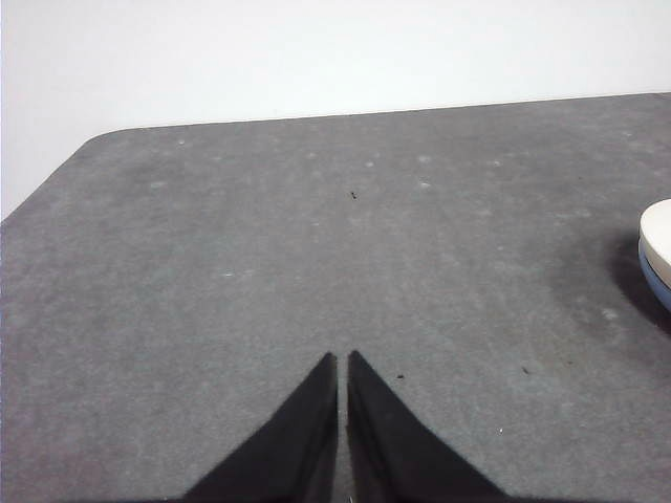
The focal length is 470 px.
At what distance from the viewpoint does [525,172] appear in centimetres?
52.0

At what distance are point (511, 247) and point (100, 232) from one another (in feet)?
1.197

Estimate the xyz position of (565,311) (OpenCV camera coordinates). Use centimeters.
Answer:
(14.9, 4.0, 32.1)

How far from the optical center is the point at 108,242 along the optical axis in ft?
1.386

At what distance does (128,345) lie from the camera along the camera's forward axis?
1.014 ft

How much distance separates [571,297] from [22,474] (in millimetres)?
342

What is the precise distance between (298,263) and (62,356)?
172mm

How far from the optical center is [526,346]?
294mm

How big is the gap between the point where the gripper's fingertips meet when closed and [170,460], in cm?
16.1

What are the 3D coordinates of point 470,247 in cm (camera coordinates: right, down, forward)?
(10.5, -0.4, 39.4)

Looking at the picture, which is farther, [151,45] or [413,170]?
[151,45]

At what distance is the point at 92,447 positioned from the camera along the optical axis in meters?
0.245

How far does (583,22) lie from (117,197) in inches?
26.45

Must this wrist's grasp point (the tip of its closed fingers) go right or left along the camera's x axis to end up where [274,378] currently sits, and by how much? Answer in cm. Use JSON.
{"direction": "left", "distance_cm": 4.2}

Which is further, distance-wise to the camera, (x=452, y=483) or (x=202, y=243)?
(x=202, y=243)

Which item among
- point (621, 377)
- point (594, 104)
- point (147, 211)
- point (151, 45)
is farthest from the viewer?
point (594, 104)

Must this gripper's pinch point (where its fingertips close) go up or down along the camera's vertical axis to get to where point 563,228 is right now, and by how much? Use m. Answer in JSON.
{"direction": "up", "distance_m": 0.050}

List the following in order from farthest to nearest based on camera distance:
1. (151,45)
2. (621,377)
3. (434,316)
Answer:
(151,45) → (434,316) → (621,377)

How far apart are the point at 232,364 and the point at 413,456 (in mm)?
233

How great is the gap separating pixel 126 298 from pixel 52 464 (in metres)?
0.137

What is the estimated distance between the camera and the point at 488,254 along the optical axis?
15.17 inches

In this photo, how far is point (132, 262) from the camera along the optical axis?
39.4 cm

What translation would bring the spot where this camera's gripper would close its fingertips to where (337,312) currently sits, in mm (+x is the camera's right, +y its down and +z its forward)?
(-5, 13, 207)

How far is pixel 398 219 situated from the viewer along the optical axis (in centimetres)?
44.0

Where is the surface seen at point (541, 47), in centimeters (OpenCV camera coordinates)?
(29.1, -30.1, 70.4)

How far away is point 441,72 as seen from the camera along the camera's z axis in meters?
0.707

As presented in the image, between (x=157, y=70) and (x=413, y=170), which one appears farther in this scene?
(x=157, y=70)
